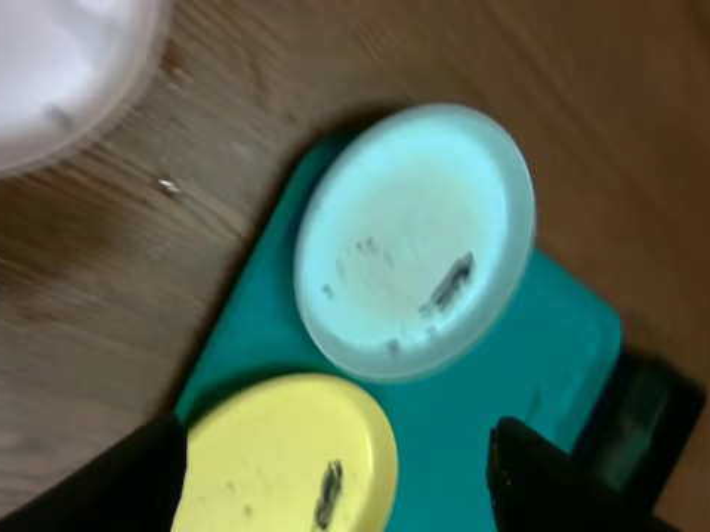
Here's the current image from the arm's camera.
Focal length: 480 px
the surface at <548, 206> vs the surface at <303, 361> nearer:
the surface at <303, 361>
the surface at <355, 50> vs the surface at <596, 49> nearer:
the surface at <355, 50>
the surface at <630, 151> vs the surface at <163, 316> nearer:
the surface at <163, 316>
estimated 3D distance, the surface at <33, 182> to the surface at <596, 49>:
42.3 centimeters
